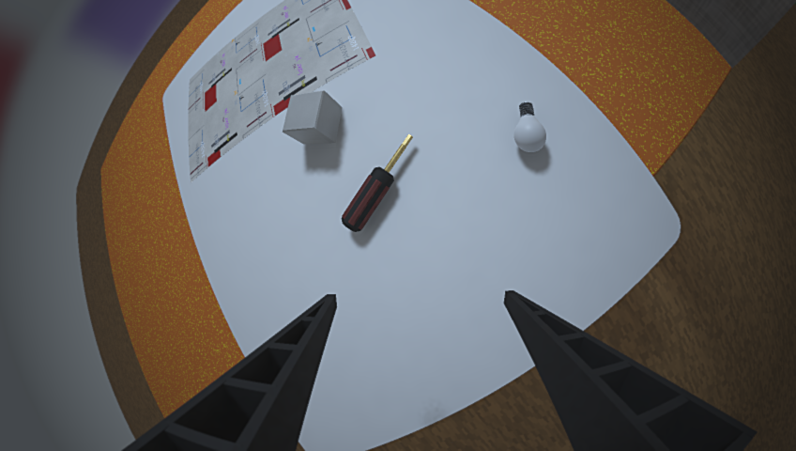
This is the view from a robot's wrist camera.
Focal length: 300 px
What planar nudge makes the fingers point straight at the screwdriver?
left 3 centimeters, up 3 centimeters
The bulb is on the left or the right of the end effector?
right
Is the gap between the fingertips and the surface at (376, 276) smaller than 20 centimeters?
yes
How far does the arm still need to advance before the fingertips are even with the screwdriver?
12 centimeters
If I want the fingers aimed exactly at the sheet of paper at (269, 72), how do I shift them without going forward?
left 17 centimeters, up 17 centimeters
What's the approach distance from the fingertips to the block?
14 centimeters
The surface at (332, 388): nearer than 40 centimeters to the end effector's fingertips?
yes
